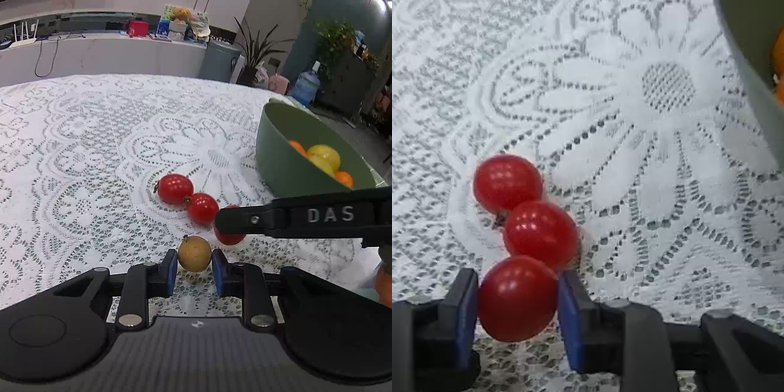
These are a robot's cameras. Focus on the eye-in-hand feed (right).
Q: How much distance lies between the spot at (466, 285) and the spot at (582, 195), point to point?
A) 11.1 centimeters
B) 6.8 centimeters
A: A
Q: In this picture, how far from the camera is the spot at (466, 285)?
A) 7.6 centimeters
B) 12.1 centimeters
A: B
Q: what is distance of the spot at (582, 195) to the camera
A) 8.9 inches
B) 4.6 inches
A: A
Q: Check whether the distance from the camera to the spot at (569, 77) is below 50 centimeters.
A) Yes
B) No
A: A
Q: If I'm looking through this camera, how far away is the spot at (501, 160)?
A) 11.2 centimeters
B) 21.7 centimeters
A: B
